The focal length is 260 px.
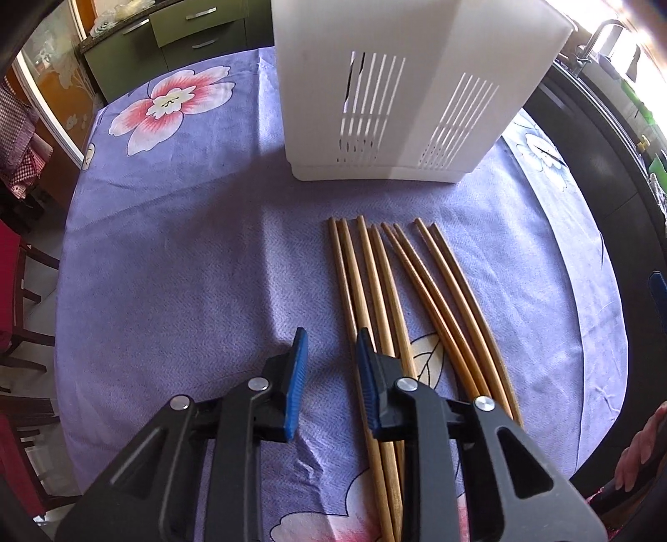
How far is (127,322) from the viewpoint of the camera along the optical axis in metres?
0.124

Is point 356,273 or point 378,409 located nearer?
point 378,409

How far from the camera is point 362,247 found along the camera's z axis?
15.0 cm

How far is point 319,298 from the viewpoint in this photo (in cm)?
13.9

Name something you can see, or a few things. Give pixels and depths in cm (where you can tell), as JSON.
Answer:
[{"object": "white slotted utensil holder", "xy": [396, 92], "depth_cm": 9.5}, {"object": "purple flowered tablecloth", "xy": [175, 250], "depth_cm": 14.2}, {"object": "red chair", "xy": [17, 292]}]

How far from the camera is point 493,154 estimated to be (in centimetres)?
19.5

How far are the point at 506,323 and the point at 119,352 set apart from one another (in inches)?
10.09

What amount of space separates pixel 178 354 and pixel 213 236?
0.246 feet

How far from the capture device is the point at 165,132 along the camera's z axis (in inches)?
6.98

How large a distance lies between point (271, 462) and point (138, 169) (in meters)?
0.241

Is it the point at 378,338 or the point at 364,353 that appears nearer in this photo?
the point at 364,353

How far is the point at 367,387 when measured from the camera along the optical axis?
81 mm

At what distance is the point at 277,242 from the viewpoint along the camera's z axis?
147 mm

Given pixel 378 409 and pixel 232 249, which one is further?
pixel 232 249

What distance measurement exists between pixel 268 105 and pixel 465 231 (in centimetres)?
19.5

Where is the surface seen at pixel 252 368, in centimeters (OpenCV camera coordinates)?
(-4.1, 5.0, 12.4)

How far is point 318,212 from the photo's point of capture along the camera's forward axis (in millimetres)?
156

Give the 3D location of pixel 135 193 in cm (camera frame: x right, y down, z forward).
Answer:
(-15.8, -6.4, 15.4)
